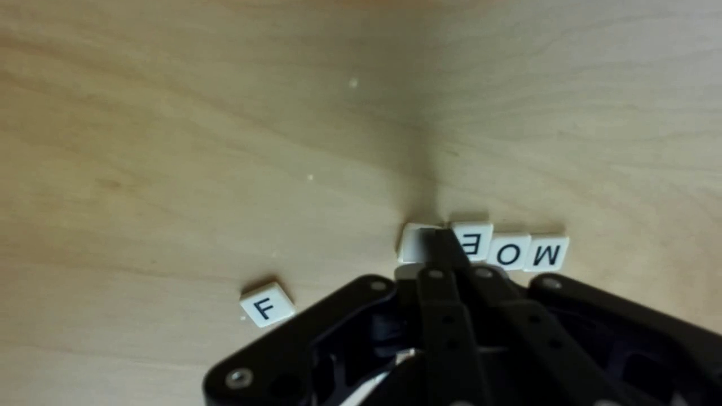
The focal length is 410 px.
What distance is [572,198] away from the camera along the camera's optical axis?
0.182 metres

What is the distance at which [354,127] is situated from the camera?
15.4 cm

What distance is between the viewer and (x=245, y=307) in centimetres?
18.5

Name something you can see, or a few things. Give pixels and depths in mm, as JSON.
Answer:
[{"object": "white letter tile", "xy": [410, 243], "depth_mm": 182}]

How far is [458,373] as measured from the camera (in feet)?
0.255

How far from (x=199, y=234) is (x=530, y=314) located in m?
0.128

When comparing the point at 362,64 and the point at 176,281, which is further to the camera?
the point at 176,281

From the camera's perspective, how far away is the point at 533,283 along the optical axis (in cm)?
12.2

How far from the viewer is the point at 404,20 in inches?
5.45

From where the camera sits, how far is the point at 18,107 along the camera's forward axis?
0.451 ft

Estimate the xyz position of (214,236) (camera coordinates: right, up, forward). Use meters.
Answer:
(-0.061, -0.013, 0.170)

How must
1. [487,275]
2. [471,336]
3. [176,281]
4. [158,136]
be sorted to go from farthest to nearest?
[176,281] > [158,136] > [487,275] > [471,336]

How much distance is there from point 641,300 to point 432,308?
0.177 metres

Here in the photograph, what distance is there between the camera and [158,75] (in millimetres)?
137

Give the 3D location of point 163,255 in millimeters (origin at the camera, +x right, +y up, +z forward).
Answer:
(-83, -20, 171)

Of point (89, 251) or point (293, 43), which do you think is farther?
point (89, 251)

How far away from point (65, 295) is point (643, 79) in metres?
0.250

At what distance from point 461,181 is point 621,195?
7.6 cm
